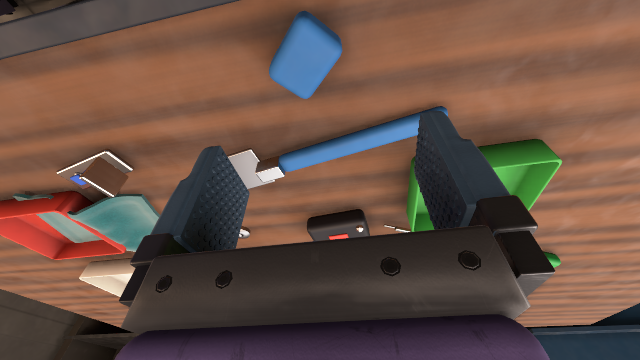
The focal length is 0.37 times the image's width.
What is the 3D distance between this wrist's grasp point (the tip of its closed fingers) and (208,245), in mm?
67

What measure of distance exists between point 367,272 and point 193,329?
45mm

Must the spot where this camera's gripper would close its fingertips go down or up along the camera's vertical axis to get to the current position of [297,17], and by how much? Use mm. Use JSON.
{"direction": "up", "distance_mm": 94}

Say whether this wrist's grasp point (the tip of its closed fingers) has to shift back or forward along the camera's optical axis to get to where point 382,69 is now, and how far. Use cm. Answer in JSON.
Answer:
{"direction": "forward", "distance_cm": 7.4}

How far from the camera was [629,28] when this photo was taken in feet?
0.597

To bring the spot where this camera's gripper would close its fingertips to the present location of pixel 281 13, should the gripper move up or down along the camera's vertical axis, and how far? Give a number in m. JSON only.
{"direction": "up", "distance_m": 0.106}

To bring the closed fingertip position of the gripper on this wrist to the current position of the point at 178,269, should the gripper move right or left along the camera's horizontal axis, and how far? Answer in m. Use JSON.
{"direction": "left", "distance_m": 0.041}

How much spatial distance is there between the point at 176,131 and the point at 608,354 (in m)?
2.278

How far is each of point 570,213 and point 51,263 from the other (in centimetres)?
87.9

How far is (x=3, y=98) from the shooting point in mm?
226

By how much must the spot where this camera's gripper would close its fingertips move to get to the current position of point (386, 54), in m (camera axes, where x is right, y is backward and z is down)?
(0.051, -0.065, -0.087)

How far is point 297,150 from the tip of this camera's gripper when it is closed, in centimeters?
13.2

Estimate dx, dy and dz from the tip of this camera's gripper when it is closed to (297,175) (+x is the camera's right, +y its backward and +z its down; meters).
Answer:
(-0.028, -0.166, 0.006)

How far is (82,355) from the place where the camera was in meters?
2.012

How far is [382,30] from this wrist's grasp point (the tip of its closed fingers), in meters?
0.121

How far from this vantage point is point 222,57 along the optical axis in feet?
0.651

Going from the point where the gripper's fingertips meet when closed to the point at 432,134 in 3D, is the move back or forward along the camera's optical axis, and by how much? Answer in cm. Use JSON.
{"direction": "back", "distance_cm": 3.2}

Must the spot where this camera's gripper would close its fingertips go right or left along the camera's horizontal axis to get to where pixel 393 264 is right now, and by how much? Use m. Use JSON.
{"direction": "right", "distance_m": 0.017}

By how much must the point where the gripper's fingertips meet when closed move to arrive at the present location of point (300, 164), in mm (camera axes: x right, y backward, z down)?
(-21, -132, -5)

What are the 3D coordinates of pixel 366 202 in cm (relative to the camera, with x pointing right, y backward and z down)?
(6.2, -33.4, 3.0)
